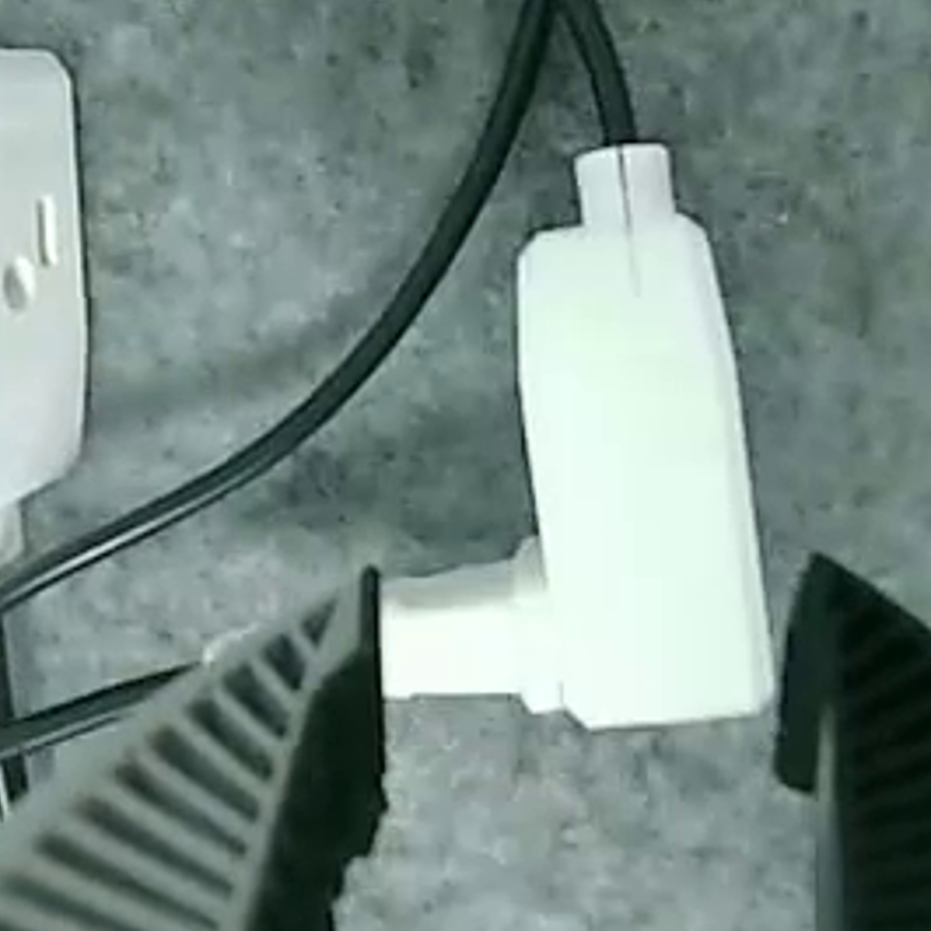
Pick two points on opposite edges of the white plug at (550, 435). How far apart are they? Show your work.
Actual span ≈ 4.8 cm
Edge pixels: (527, 245), (586, 724)
Apparent span = √((586 - 527)² + (724 - 245)²) = 483 px
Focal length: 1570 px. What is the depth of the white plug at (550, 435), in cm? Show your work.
Depth = focal length · actual span / apparent span = 1570 · 4.8 / 483 = 15.6 cm
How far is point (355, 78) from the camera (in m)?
0.18
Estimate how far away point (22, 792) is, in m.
0.19
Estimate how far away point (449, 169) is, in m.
0.18
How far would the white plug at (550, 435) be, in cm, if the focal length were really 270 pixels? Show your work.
Depth = focal length · actual span / apparent span = 270 · 4.8 / 483 = 2.7 cm
